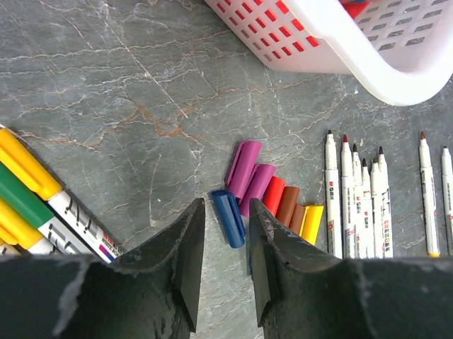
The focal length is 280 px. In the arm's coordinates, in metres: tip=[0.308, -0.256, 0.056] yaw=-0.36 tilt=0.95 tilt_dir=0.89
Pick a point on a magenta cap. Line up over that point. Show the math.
Magenta cap: at (248, 152)
Spot straight below the gripper: (201, 197)
Error right in the image ≈ 0.030 m
Error up in the image ≈ 0.032 m
Image right, in the arm's axes = (cos(yaw), sin(yaw)) = (cos(-0.36), sin(-0.36)) = (0.936, -0.352)
Image up, in the arm's axes = (-sin(yaw), cos(yaw)) = (0.352, 0.936)
Move = error right × image right + error up × image up = 0.030 × (0.936, -0.352) + 0.032 × (0.352, 0.936) = (0.039, 0.019) m
New position = tip + move = (0.308, -0.256) + (0.039, 0.019) = (0.347, -0.237) m
Distance to move = √(0.039² + 0.019²) = 0.043 m
Lined up to begin with (within 0.02 m)? 0.043 ≥ 0.02, so no
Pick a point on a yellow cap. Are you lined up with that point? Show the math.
Yellow cap: at (16, 158)
Spot straight below the gripper: (201, 197)
Error right in the image ≈ -0.100 m
Error up in the image ≈ 0.025 m
Image right, in the arm's axes = (cos(yaw), sin(yaw)) = (cos(-0.36), sin(-0.36)) = (0.936, -0.352)
Image up, in the arm's axes = (-sin(yaw), cos(yaw)) = (0.352, 0.936)
Move = error right × image right + error up × image up = -0.100 × (0.936, -0.352) + 0.025 × (0.352, 0.936) = (-0.085, 0.059) m
New position = tip + move = (0.308, -0.256) + (-0.085, 0.059) = (0.223, -0.197) m
Distance to move = √((-0.085)² + 0.059²) = 0.103 m
Lined up (within 0.02 m)? 0.103 ≥ 0.02, so no
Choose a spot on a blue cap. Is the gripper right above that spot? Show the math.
Blue cap: at (225, 204)
Spot straight below the gripper: (201, 197)
Error right in the image ≈ 0.013 m
Error up in the image ≈ -0.004 m
Image right, in the arm's axes = (cos(yaw), sin(yaw)) = (cos(-0.36), sin(-0.36)) = (0.936, -0.352)
Image up, in the arm's axes = (-sin(yaw), cos(yaw)) = (0.352, 0.936)
Move = error right × image right + error up × image up = 0.013 × (0.936, -0.352) + (-0.004) × (0.352, 0.936) = (0.011, -0.008) m
New position = tip + move = (0.308, -0.256) + (0.011, -0.008) = (0.319, -0.264) m
Distance to move = √(0.011² + (-0.008)²) = 0.014 m
Lined up (within 0.02 m)? 0.014 < 0.02, so yes
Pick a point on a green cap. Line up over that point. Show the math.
Green cap: at (15, 192)
Spot straight below the gripper: (201, 197)
Error right in the image ≈ -0.102 m
Error up in the image ≈ 0.009 m
Image right, in the arm's axes = (cos(yaw), sin(yaw)) = (cos(-0.36), sin(-0.36)) = (0.936, -0.352)
Image up, in the arm's axes = (-sin(yaw), cos(yaw)) = (0.352, 0.936)
Move = error right × image right + error up × image up = -0.102 × (0.936, -0.352) + 0.009 × (0.352, 0.936) = (-0.092, 0.044) m
New position = tip + move = (0.308, -0.256) + (-0.092, 0.044) = (0.216, -0.212) m
Distance to move = √((-0.092)² + 0.044²) = 0.102 m
Lined up to begin with (within 0.02 m)? 0.102 ≥ 0.02, so no
